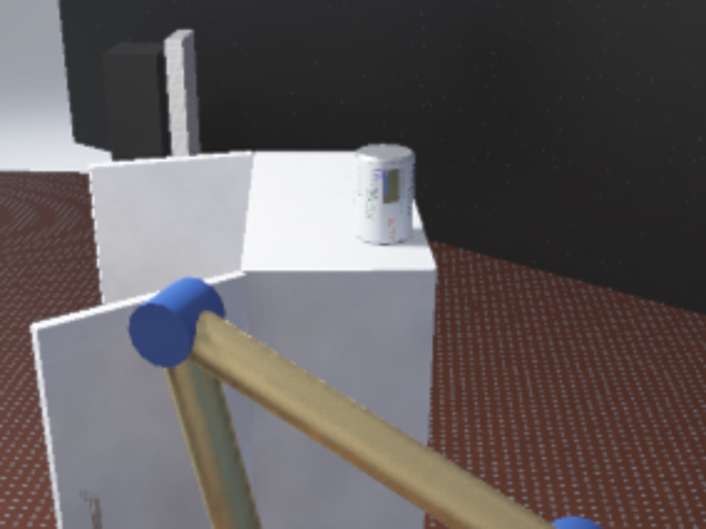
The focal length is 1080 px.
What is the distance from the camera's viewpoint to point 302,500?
1.384 meters

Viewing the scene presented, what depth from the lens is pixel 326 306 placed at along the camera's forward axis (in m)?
1.289

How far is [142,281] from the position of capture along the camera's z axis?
1766 mm

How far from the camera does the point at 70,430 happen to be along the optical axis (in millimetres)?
1169

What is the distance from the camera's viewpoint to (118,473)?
48.18 inches

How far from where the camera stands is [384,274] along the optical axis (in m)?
1.278

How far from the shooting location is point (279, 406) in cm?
102.6

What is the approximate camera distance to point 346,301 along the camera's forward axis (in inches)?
50.72

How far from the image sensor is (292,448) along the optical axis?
135.5cm
